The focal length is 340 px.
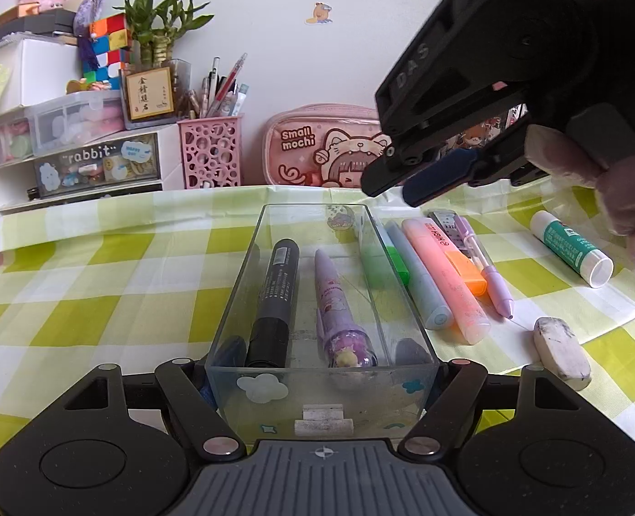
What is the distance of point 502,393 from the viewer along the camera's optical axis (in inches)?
3.17

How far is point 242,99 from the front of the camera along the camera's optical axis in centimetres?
35.9

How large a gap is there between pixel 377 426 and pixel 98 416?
0.274ft

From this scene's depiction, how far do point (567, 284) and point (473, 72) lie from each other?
218mm

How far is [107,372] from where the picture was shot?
0.259ft

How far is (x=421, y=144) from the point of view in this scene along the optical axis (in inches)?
5.18

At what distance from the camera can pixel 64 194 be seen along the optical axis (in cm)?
27.3

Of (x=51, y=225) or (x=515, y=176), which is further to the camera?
(x=51, y=225)

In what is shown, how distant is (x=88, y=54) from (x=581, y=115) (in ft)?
1.506

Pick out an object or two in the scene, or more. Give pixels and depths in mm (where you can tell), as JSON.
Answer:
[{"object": "blue highlighter", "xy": [420, 278], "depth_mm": 208}, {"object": "purple pen", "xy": [338, 312]}, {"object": "clear plastic box", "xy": [320, 387]}, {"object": "purple mechanical pencil", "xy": [488, 273], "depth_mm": 213}, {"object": "green-capped highlighter", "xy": [395, 260]}, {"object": "eraser", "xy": [561, 353], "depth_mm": 139}]

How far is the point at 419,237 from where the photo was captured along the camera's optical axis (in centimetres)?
25.5

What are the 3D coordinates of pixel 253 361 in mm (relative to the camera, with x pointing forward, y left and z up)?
(133, 26, -42)

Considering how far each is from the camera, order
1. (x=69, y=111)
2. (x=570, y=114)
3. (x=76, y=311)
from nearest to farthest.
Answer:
(x=570, y=114), (x=76, y=311), (x=69, y=111)

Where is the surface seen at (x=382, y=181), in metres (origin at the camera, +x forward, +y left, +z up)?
(0.172, -0.033, 0.040)

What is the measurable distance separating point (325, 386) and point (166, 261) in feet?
0.666

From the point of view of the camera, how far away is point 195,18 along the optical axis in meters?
0.326

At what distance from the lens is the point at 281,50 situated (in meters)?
0.395

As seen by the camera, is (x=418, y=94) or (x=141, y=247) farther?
(x=141, y=247)
